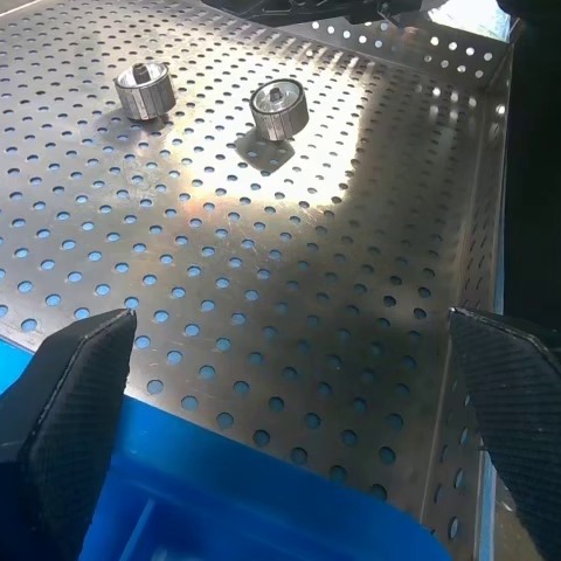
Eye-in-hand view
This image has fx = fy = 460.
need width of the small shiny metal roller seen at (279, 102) approx. 1.4 inches
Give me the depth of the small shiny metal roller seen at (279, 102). approx. 11.9 inches
